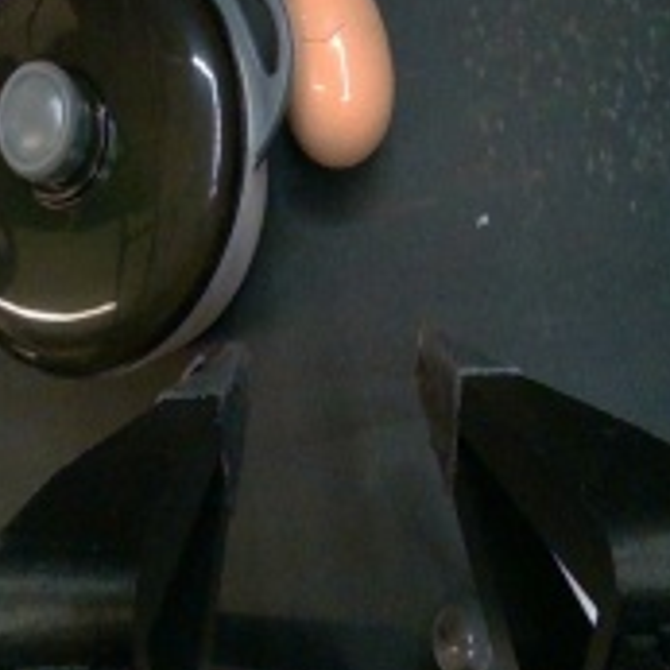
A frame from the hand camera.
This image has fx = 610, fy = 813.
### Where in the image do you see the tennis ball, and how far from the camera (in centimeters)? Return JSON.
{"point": null, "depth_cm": null}

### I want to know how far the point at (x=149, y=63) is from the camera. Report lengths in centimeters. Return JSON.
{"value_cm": 18.9}

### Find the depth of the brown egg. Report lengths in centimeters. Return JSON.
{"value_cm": 22.0}

